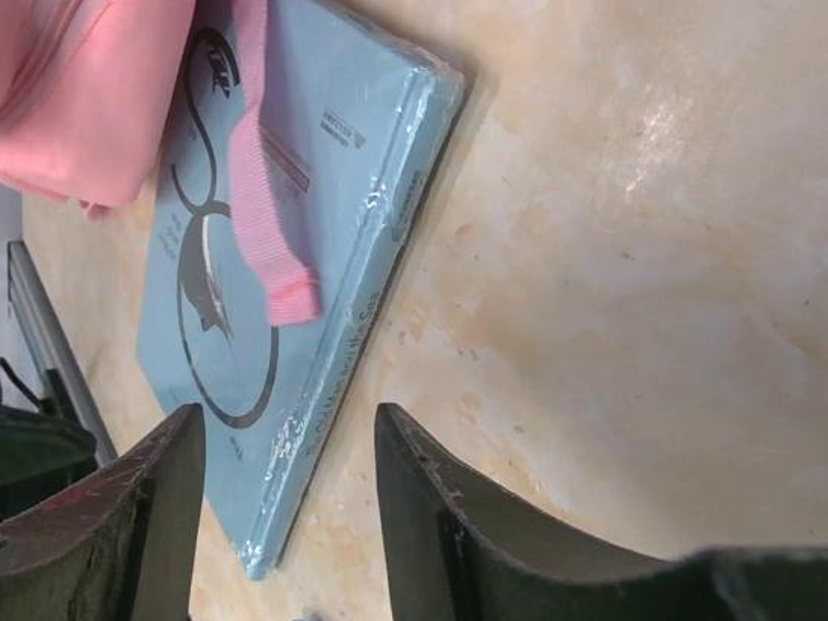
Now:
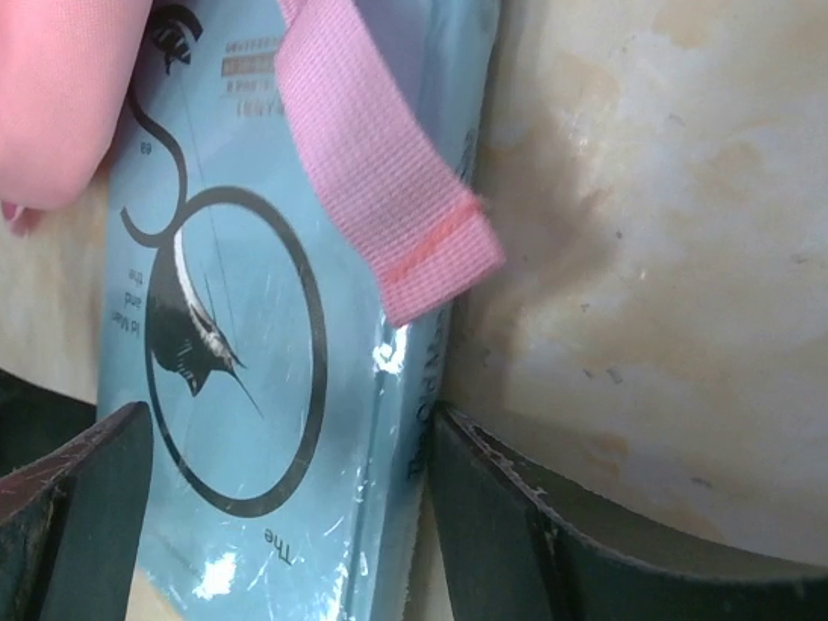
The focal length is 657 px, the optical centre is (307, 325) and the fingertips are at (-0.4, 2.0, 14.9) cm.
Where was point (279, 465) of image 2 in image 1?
[252, 398]
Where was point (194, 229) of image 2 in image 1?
[215, 222]
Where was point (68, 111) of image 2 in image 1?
[122, 140]
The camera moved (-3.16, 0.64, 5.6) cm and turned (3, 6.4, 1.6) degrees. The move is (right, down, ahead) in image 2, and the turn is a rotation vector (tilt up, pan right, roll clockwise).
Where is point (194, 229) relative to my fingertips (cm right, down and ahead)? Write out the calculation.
In image 1: (215, 222)
Lens distortion: small
Without the rotation = (215, 222) rotated by (-3, -6.4, -1.6) degrees = (137, 259)
Parallax in x = 137 − 194 = -57 px
Pixels from centre = 137 − 307 = -170 px
Depth = (focal length × move right − pixels from centre × move ahead) ÷ parallax = (657 × (-3.16) − (-170) × 5.6) ÷ (-57) = (-2076.12 − (-952)) ÷ (-57) = -1124.12 ÷ (-57) = 19.7 cm
Right of the camera = (x − centre x) × depth ÷ focal length = (194 − 307) × 19.7 ÷ 657 = -3.4 cm
Down from the camera = (y − centre y) × depth ÷ focal length = (229 − 325) × 19.7 ÷ 657 = -2.9 cm
From the fingertips = (right, down, depth) − fingertips = (-3.4, -2.9, 19.7) − (-0.4, 2.0, 14.9) = (-3.0, -4.9, 4.8) cm
If I closed now, would that point be between the fingertips? no
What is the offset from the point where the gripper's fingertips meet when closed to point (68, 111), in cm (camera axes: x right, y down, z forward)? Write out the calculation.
In image 1: (122, 140)
Lens distortion: small
Without the rotation = (122, 140) rotated by (-3, -6.4, -1.6) degrees = (38, 177)
Parallax in y = 177 − 111 = 66 px
Pixels from centre = 177 − 325 = -148 px
Depth = (focal length × move down − pixels from centre × move ahead) ÷ parallax = (657 × 0.64 − (-148) × 5.6) ÷ 66 = (420.48 − (-828.8)) ÷ 66 = 1249.28 ÷ 66 = 18.9 cm
Right of the camera = (x − centre x) × depth ÷ focal length = (68 − 307) × 18.9 ÷ 657 = -6.9 cm
Down from the camera = (y − centre y) × depth ÷ focal length = (111 − 325) × 18.9 ÷ 657 = -6.2 cm
From the fingertips = (right, down, depth) − fingertips = (-6.9, -6.2, 18.9) − (-0.4, 2.0, 14.9) = (-6.5, -8.2, 4.0) cm
If I closed now, would that point be between the fingertips? no
